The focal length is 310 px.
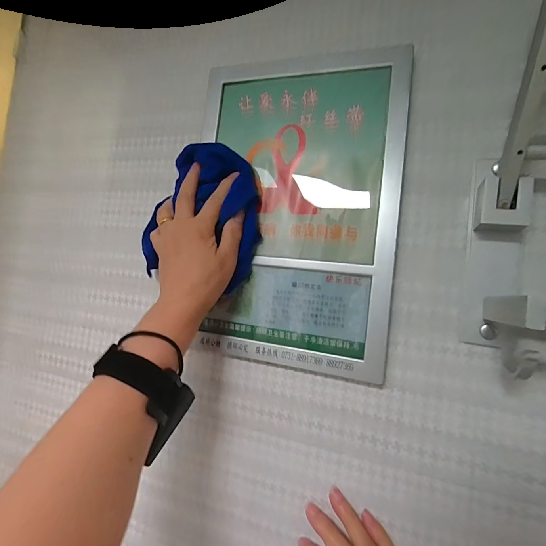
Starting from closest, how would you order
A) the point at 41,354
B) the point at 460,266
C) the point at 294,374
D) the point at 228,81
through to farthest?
the point at 460,266 → the point at 294,374 → the point at 228,81 → the point at 41,354

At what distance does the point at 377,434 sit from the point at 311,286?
0.487 ft

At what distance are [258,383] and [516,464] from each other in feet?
0.75

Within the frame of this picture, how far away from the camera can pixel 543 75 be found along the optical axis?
20.8cm

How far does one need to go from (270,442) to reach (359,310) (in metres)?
0.16

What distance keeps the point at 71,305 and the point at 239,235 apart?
263 mm

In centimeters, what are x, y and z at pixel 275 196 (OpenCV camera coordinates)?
(0.2, -8.0, 32.4)

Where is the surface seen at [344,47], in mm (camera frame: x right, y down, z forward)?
(76, -241, 331)

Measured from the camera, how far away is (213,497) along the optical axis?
322 mm

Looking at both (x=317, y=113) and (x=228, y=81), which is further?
(x=228, y=81)

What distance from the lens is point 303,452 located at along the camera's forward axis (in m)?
0.30

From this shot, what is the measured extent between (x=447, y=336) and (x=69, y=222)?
1.545ft

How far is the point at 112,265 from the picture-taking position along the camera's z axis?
0.39 meters

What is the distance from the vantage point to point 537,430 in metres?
0.25

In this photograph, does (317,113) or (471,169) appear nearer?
(471,169)

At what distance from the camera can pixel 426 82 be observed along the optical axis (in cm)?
30.1

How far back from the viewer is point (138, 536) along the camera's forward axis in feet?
1.11

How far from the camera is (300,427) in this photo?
304 millimetres

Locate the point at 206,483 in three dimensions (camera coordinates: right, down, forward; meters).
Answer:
(-0.070, 0.222, 0.326)

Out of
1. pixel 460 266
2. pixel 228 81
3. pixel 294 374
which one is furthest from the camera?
pixel 228 81

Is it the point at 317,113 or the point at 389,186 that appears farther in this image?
the point at 317,113

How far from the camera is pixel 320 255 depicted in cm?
30.2

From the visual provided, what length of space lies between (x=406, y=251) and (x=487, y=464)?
0.627 feet
